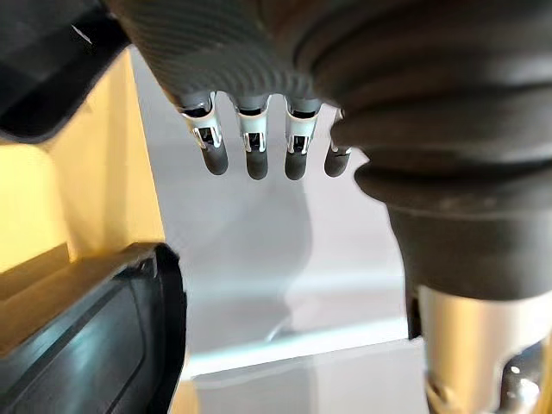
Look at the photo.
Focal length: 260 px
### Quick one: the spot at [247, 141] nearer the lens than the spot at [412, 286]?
no

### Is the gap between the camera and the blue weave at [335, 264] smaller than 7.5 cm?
I can't see the blue weave here.

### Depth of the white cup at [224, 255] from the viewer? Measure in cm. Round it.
I don't see the white cup anywhere in the frame.

